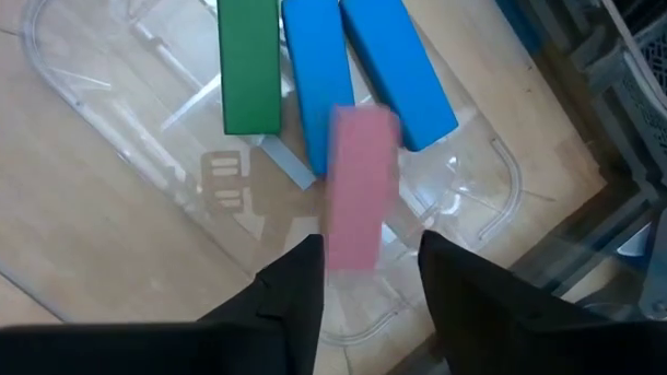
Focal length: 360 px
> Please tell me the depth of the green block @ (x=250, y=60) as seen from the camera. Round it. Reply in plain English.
The camera is separated from the green block @ (x=250, y=60) by 6 inches.
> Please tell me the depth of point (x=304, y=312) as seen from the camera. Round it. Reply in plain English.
The camera is separated from point (x=304, y=312) by 3 inches.
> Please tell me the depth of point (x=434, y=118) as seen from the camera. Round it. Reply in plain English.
The camera is separated from point (x=434, y=118) by 6 inches.
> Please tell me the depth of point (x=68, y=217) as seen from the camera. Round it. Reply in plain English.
The camera is separated from point (x=68, y=217) by 7 inches.
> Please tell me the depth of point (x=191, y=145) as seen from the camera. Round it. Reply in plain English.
The camera is separated from point (x=191, y=145) by 7 inches.
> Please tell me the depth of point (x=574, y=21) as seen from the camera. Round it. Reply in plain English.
The camera is separated from point (x=574, y=21) by 6 inches.
